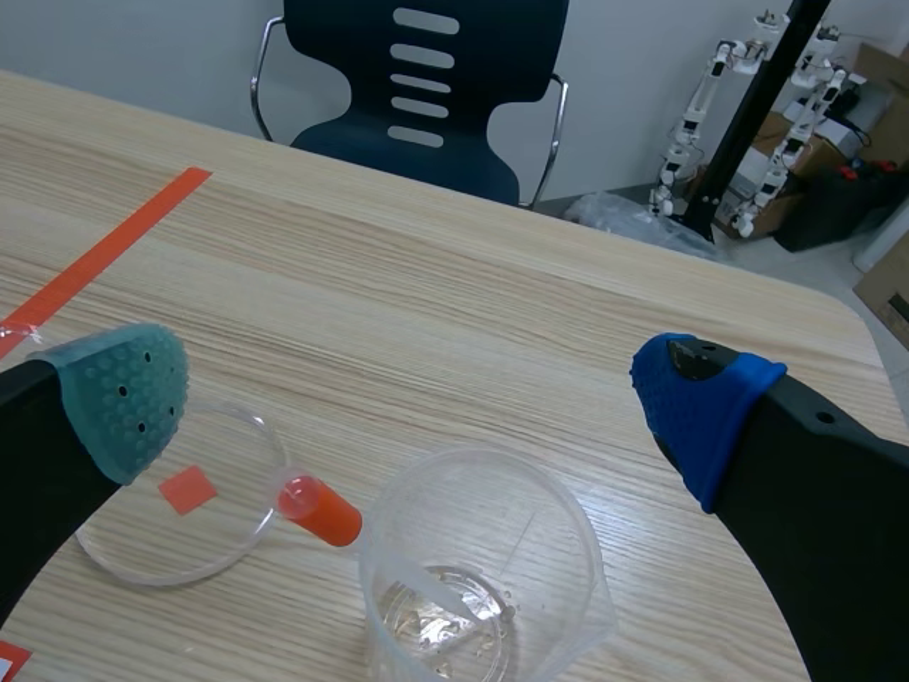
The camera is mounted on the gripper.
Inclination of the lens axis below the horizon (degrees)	48 deg
